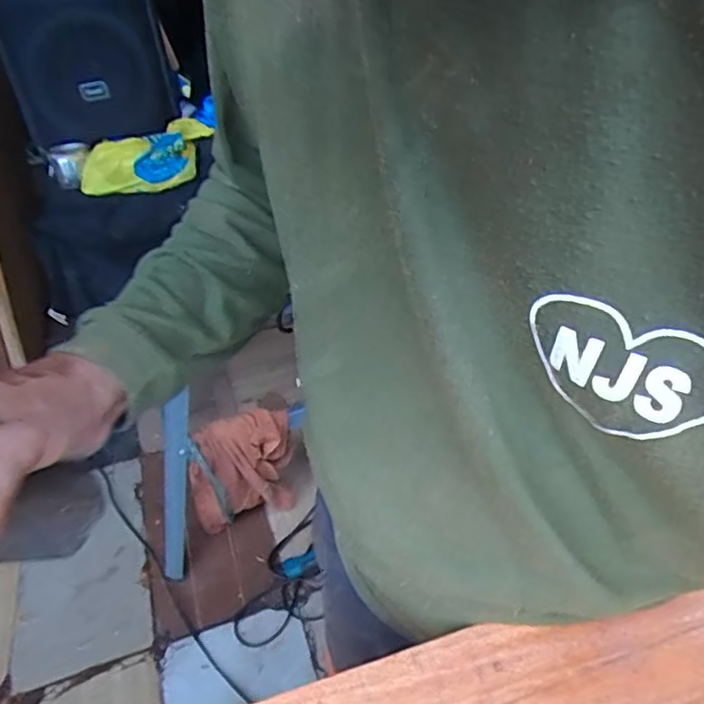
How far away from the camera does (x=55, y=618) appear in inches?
56.20

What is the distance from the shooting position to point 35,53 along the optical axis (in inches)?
39.91

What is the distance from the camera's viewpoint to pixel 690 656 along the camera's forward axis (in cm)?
34.3

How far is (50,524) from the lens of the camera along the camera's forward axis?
344 mm

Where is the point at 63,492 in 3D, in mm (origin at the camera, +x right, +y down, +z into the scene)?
(-162, 79, 349)

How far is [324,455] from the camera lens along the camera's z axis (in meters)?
0.35

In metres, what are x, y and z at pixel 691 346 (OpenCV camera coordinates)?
(0.114, -0.002, 0.206)

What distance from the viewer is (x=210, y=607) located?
142.5cm

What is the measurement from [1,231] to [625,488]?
1.88 metres

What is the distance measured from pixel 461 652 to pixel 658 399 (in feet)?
0.69

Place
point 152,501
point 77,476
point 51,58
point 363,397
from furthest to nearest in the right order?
1. point 152,501
2. point 51,58
3. point 77,476
4. point 363,397

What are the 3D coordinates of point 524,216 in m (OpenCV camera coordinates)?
(0.060, -0.047, 0.213)

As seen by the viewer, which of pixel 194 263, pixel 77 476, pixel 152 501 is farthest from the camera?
pixel 152 501

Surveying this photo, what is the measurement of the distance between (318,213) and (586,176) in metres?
0.12

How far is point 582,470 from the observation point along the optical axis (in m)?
0.28

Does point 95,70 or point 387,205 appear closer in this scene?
point 387,205

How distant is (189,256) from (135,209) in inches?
24.67

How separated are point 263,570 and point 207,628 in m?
0.18

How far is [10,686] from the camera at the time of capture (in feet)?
4.30

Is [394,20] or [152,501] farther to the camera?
[152,501]

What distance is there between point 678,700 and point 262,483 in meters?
1.22

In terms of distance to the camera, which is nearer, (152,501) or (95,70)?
(95,70)

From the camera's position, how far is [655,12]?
162mm
